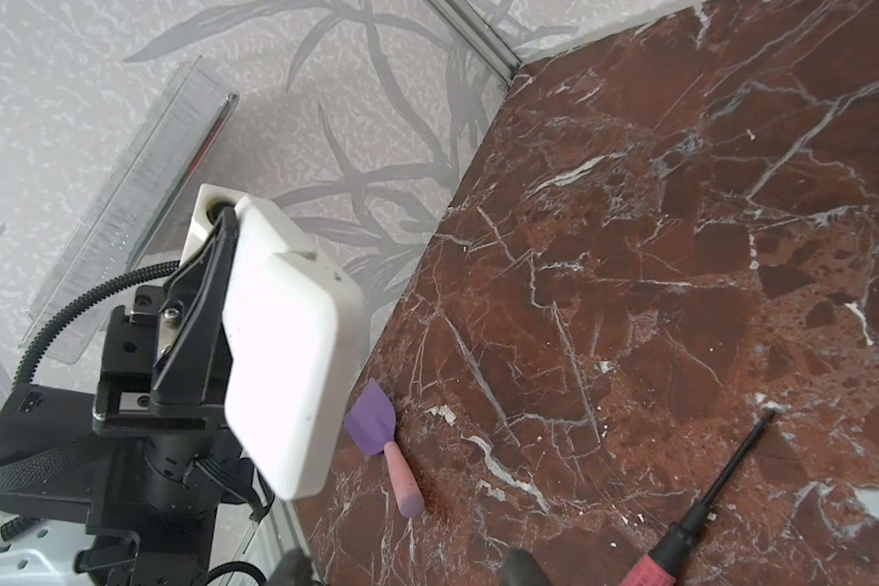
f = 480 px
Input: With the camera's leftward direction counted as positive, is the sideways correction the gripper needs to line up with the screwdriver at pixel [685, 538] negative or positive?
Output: negative
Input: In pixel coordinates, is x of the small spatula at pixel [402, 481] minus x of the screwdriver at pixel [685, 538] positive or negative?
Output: negative
